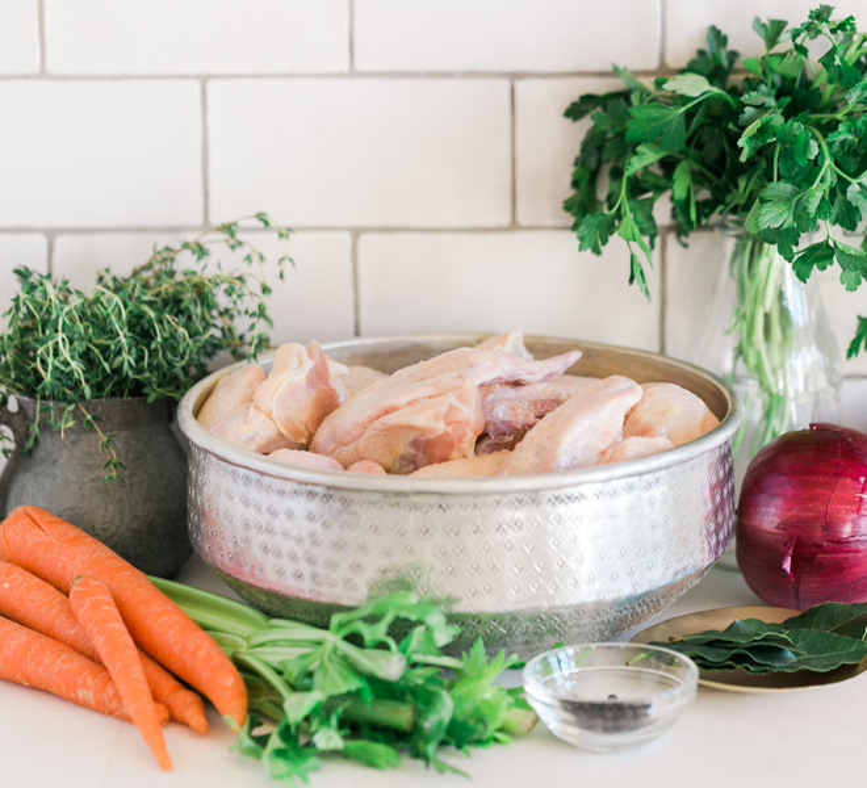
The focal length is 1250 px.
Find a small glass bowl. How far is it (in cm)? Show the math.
Pixel: (610, 692)
Opposite edges: (527, 695), (695, 690)
Apparent span = sqrt((695 - 527)^2 + (695 - 690)^2) = 168 px
True span ≈ 7.4 cm
Depth = focal length * true span / apparent span = 1250 * 7.4 / 168 = 55.1 cm
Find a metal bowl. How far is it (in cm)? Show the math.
Pixel: (474, 523)
Opposite edges: (191, 523), (731, 515)
Apparent span = sqrt((731 - 191)^2 + (523 - 515)^2) = 540 px
True span ≈ 24.3 cm
Depth = focal length * true span / apparent span = 1250 * 24.3 / 540 = 56.2 cm
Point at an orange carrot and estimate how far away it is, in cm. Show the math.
Pixel: (118, 659)
Opposite edges: (80, 577), (171, 770)
Apparent span = sqrt((171 - 80)^2 + (770 - 577)^2) = 213 px
True span ≈ 9.9 cm
Depth = focal length * true span / apparent span = 1250 * 9.9 / 213 = 58.1 cm
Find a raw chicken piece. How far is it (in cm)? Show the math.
Pixel: (427, 409)
Opposite edges: (319, 453), (577, 351)
Apparent span = sqrt((577 - 319)^2 + (453 - 351)^2) = 277 px
True span ≈ 13.8 cm
Depth = focal length * true span / apparent span = 1250 * 13.8 / 277 = 62.3 cm
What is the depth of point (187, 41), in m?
0.784
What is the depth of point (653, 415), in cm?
62.7
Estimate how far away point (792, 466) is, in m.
0.652
